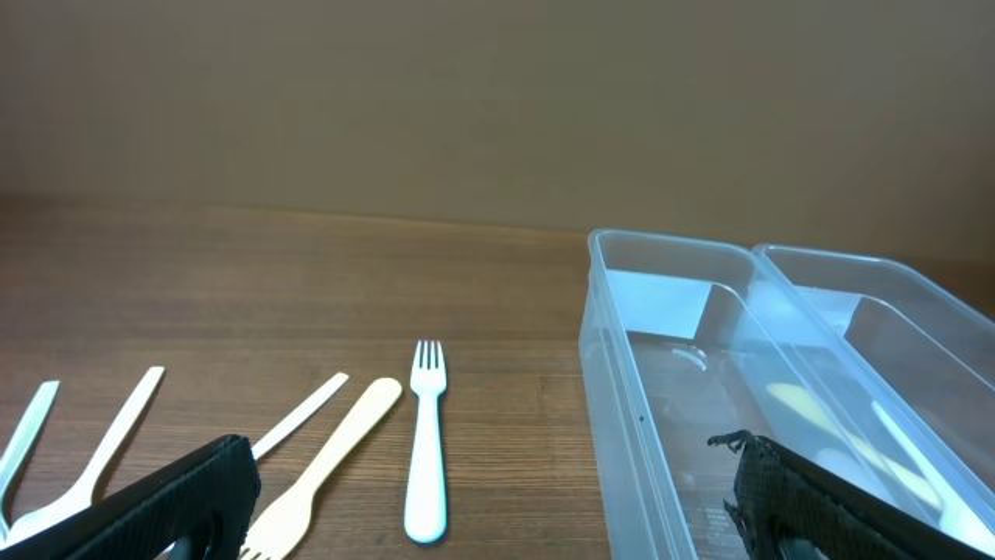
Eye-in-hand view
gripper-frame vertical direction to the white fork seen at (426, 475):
down
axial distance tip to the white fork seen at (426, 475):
5.6 in
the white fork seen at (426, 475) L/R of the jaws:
left
